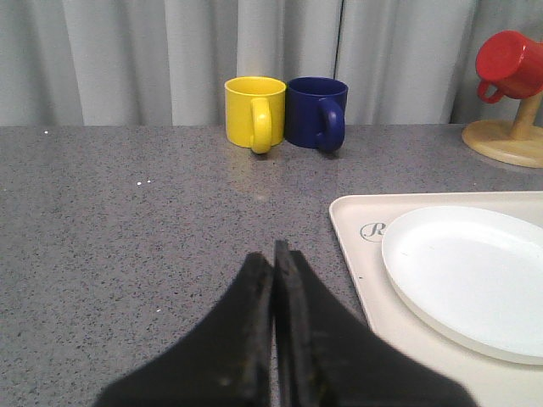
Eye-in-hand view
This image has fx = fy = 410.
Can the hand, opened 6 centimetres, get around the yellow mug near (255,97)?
No.
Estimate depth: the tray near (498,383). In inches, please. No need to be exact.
11
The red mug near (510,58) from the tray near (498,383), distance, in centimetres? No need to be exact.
39
